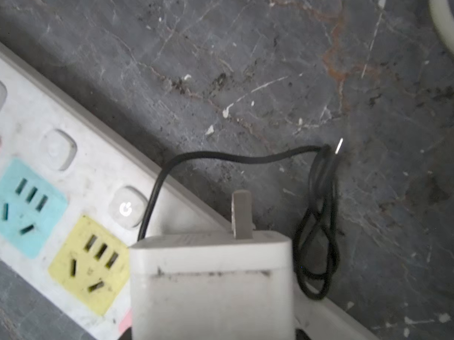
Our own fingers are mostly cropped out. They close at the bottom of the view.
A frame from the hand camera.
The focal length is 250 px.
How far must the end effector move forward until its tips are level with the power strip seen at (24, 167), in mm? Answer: 49 millimetres
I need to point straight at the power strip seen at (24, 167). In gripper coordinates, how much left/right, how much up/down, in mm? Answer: Left by 88 millimetres / up by 46 millimetres
